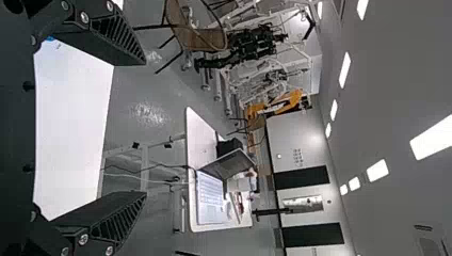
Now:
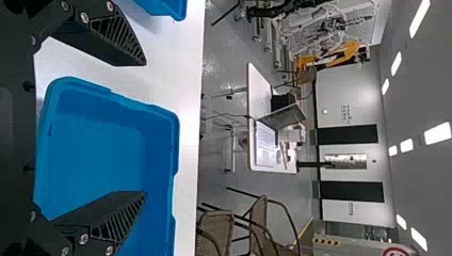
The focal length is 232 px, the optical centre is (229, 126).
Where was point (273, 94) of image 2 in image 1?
[219, 140]
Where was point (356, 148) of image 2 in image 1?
[311, 190]
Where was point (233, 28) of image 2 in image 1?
[181, 78]
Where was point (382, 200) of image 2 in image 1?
[342, 241]
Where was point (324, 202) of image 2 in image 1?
[288, 250]
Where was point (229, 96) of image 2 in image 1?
[168, 144]
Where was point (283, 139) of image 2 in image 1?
[232, 189]
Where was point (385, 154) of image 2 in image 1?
[337, 193]
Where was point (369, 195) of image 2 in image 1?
[329, 238]
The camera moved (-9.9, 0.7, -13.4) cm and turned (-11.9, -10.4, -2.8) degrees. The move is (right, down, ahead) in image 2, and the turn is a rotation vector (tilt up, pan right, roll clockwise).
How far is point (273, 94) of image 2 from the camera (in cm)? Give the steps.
In image 1: (219, 140)
Lens distortion: small
With the camera's turn undone = (219, 140) rotated by (11.9, 10.4, 2.8) degrees = (262, 92)
Disparity in x = 262 - 273 = -11 px
Pixels from centre = 262 - 229 = 33 px
Depth = (focal length · move right - pixels from centre · move ahead) / disparity = (232 · (-9.9) - 33 · (-13.4)) / (-11) = (-2296.8 - (-442.2)) / (-11) = -1854.6 / (-11) = 168.6 cm
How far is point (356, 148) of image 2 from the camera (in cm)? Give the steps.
In image 1: (311, 190)
Lens distortion: small
With the camera's turn undone = (311, 190) rotated by (11.9, 10.4, 2.8) degrees = (356, 148)
Disparity in x = 356 - 356 = 0 px, too small to triangulate
Depth by eye ≈ 905.6 cm
